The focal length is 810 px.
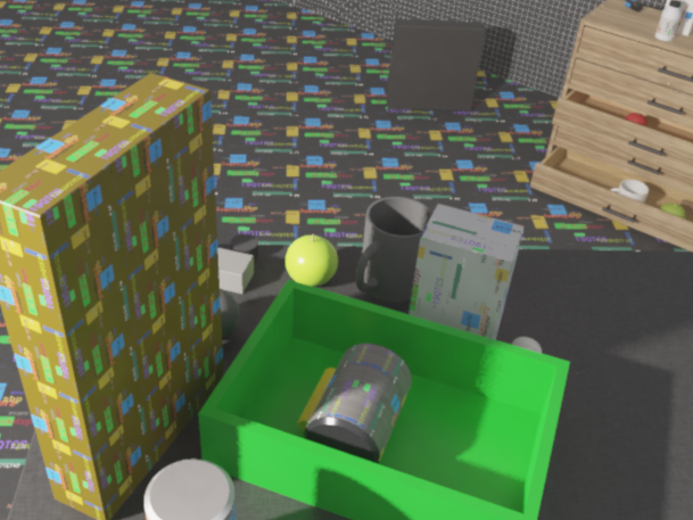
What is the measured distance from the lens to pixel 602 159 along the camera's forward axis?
254.3cm

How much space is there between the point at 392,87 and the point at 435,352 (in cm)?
218.3

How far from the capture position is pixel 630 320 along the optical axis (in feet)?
3.149

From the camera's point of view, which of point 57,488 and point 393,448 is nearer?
point 57,488

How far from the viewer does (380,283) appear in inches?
37.20

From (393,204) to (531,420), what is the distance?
298 mm

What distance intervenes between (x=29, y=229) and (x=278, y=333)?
372 mm

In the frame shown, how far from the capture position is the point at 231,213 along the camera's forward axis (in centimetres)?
239.6

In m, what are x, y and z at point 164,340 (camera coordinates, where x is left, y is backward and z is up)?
(0.157, -0.698, -0.070)

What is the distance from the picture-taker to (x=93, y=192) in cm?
53.9

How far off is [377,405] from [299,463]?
89 millimetres

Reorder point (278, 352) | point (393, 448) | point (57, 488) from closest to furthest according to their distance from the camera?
point (57, 488), point (393, 448), point (278, 352)

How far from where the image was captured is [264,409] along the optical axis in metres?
0.815

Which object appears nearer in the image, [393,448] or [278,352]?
[393,448]

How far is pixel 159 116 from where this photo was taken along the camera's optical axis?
59.9 cm

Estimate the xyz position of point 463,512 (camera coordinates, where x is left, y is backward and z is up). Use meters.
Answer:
(-0.096, -0.665, -0.208)

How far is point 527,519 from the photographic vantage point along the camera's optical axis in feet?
2.140

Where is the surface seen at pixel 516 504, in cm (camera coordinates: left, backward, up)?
(-15.7, -74.7, -22.6)

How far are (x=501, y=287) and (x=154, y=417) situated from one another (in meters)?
0.353

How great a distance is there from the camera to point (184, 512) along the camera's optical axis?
584mm

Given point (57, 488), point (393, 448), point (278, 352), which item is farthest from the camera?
point (278, 352)

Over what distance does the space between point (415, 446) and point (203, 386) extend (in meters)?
0.219
